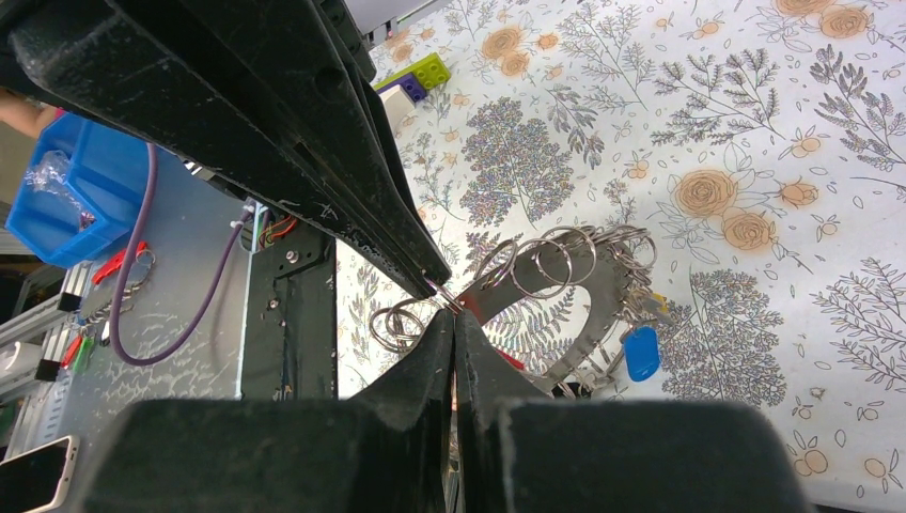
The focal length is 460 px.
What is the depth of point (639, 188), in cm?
35.6
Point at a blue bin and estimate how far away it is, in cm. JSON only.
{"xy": [105, 181], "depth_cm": 67.5}
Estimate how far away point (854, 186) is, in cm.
28.8
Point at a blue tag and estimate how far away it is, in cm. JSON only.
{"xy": [640, 344], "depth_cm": 30.7}
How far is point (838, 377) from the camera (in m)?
0.256
